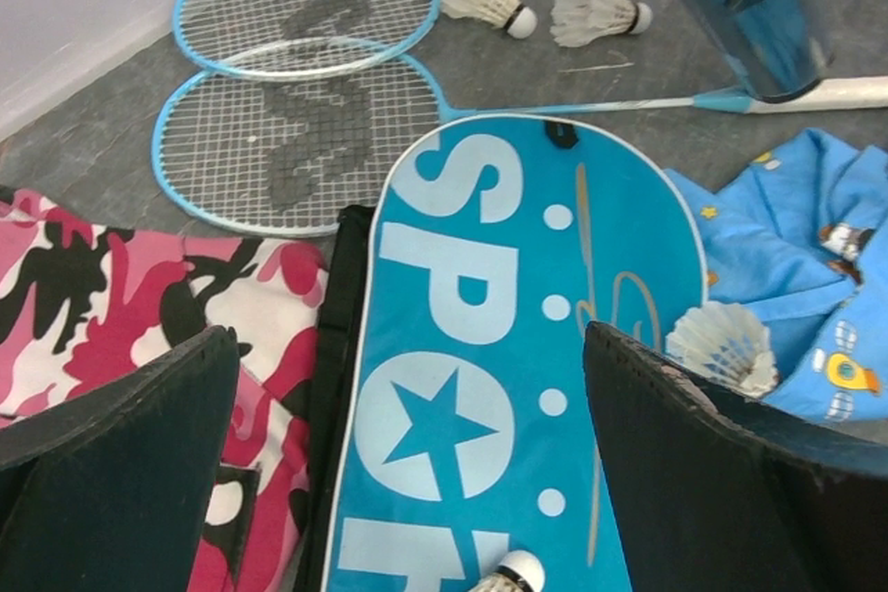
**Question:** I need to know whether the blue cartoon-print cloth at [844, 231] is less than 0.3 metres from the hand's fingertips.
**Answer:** No

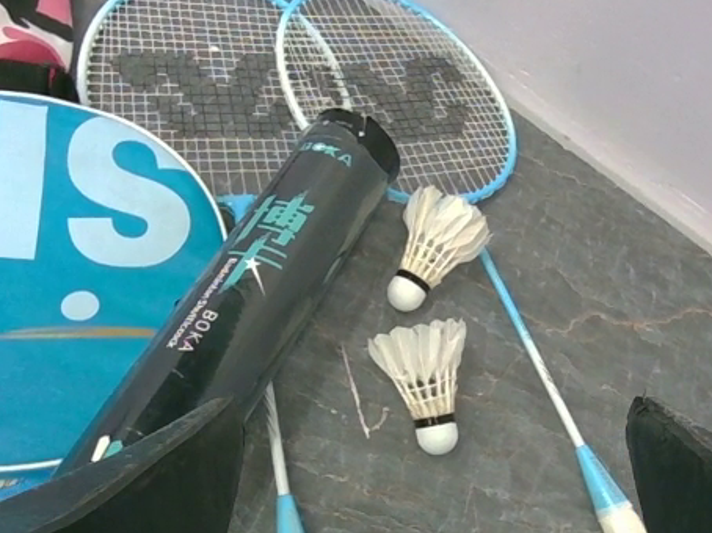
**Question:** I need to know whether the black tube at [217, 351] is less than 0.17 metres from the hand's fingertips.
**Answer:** No

